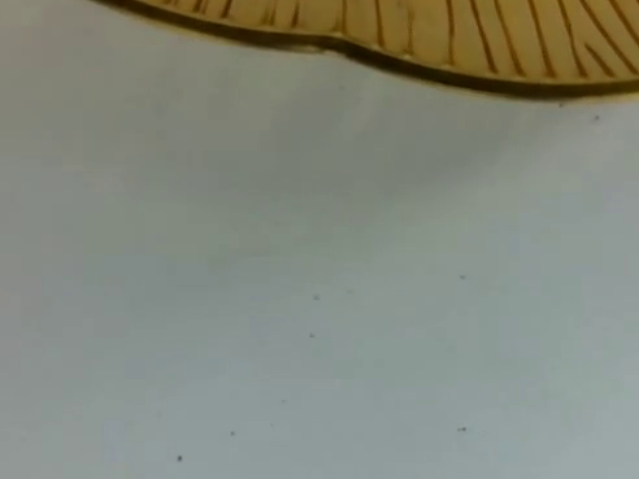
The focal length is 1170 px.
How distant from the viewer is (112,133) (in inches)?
8.59

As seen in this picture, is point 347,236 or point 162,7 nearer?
point 162,7

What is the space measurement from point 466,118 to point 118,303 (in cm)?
7.6

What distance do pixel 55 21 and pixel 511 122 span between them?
8.4 centimetres

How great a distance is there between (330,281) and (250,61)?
0.145 ft

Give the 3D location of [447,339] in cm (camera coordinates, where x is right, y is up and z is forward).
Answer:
(2.5, -2.0, 22.8)

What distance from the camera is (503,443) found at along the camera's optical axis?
234mm

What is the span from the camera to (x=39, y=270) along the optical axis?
227 mm

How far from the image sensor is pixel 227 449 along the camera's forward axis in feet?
0.776

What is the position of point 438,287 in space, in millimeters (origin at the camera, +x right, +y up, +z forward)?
(23, -9, 224)

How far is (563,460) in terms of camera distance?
9.22 inches

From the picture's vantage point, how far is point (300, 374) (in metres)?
0.231

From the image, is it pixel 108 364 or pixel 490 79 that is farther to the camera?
pixel 108 364

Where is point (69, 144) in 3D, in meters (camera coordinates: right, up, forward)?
(-0.046, 0.017, 0.219)

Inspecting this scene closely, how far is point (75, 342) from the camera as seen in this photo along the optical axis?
231 millimetres

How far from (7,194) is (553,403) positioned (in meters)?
0.113

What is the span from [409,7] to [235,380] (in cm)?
8.8

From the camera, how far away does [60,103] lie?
0.712 ft

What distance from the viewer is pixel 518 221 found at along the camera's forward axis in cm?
22.0

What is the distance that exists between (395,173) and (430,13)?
0.045 metres

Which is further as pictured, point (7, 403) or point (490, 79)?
point (7, 403)
